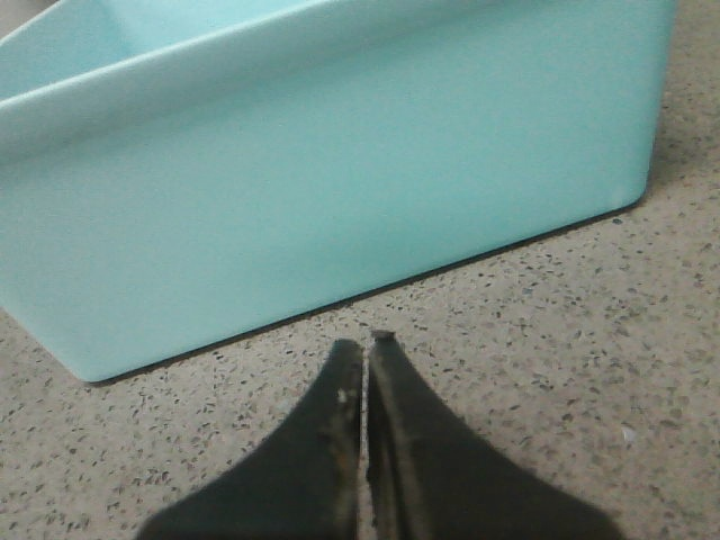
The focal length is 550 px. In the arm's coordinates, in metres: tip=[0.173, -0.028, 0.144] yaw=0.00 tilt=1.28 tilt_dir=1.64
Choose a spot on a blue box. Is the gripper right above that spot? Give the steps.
Blue box: at (338, 179)
Where the gripper would land: (390, 508)
Offset right in the picture ≈ -0.004 m
Offset up in the picture ≈ 0.075 m
Picture right, in the arm's axes = (cos(yaw), sin(yaw)) = (cos(0.00), sin(0.00)) = (1.000, 0.000)
Picture up, in the arm's axes = (-sin(yaw), cos(yaw)) = (0.000, 1.000)
Move = offset right · picture right + offset up · picture up = -0.004 · (1.000, 0.000) + 0.075 · (0.000, 1.000) = (-0.004, 0.075) m
Target = tip + move = (0.173, -0.028) + (-0.004, 0.075) = (0.169, 0.047) m
Length of the move = √((-0.004)² + 0.075²) = 0.075 m
Lined up (within 0.02 m)? 0.075 ≥ 0.02, so no
